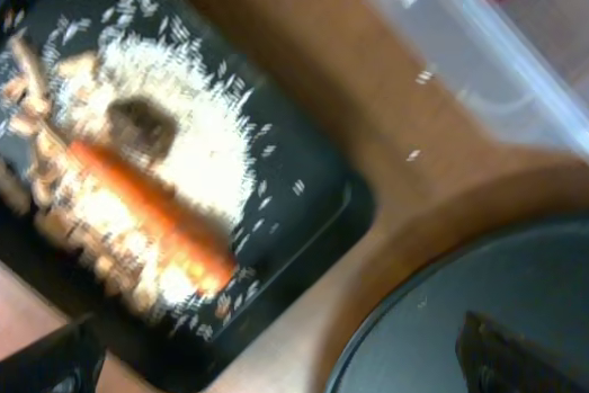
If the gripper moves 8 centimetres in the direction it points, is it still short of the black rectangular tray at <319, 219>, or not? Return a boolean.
true
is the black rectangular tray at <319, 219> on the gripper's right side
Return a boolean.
true
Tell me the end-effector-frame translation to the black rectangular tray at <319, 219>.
2.4 centimetres to the right, 4.6 centimetres down, 14.7 centimetres forward
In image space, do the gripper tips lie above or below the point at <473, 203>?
below
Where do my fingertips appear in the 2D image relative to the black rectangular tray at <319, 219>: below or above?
below
